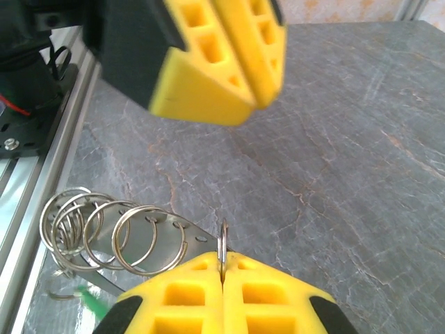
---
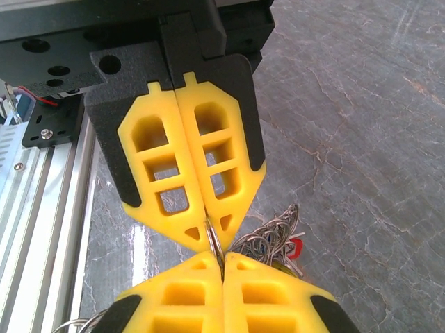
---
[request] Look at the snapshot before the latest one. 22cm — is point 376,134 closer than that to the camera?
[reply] No
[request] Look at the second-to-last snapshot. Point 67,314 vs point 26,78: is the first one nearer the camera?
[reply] Yes
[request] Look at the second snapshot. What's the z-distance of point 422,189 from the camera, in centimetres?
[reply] Roughly 25.0cm
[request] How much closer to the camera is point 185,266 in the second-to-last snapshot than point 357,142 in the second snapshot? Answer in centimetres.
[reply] 20.9cm
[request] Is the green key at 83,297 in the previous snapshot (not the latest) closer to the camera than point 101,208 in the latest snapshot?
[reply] Yes
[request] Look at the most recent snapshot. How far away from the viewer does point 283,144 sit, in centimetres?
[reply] Roughly 30.0cm
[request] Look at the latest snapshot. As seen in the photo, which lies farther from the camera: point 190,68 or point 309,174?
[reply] Point 309,174
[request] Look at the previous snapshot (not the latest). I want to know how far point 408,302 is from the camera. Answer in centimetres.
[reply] Roughly 21.6cm
